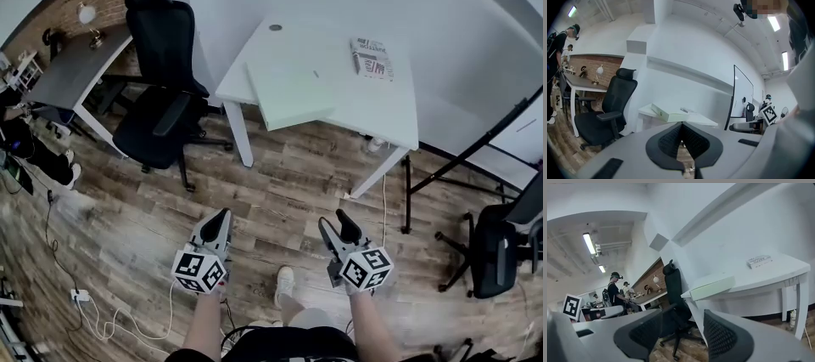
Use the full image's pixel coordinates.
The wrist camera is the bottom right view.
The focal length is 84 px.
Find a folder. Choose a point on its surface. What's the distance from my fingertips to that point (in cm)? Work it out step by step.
Where the fingertips would meet: pixel (677, 308), depth ≈ 10.7 cm
Folder: pixel (712, 288), depth ≈ 41.9 cm
Forward = object depth − fingertip depth = 41.9 − 10.7 = 31.2 cm
Right of the fingertips ≈ 16.0 cm
Down from the fingertips ≈ 4.9 cm
Straight-line distance = √(forward² + right² + down²) = √(31.2² + 16.0² + 4.9²) = 35.4 cm
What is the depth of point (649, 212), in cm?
125.4
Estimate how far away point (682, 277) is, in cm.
122.8
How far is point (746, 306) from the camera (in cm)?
84.8
